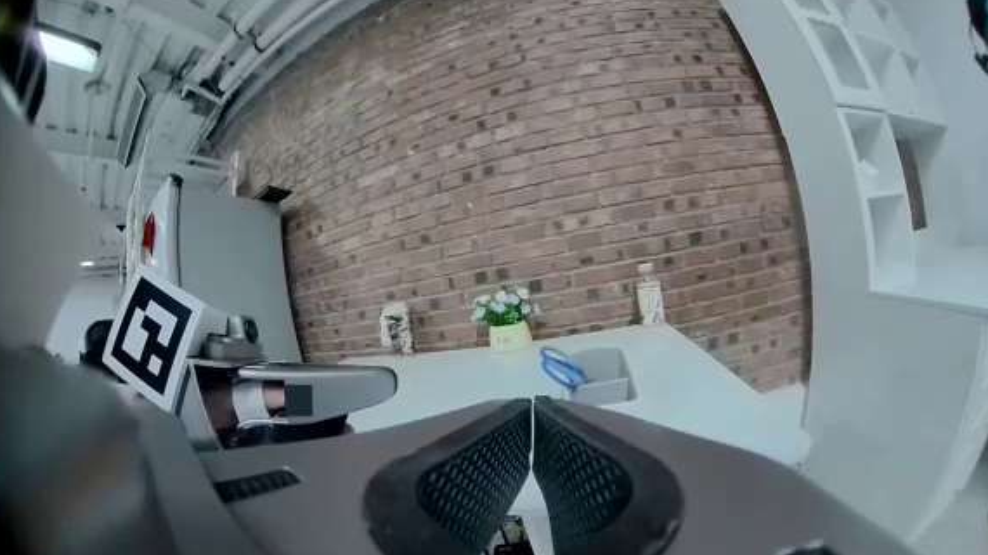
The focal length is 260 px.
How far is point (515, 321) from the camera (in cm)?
73.1
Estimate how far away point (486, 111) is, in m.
0.821
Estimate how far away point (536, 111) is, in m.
0.796
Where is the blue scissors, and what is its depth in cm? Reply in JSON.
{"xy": [557, 366], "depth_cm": 34.0}
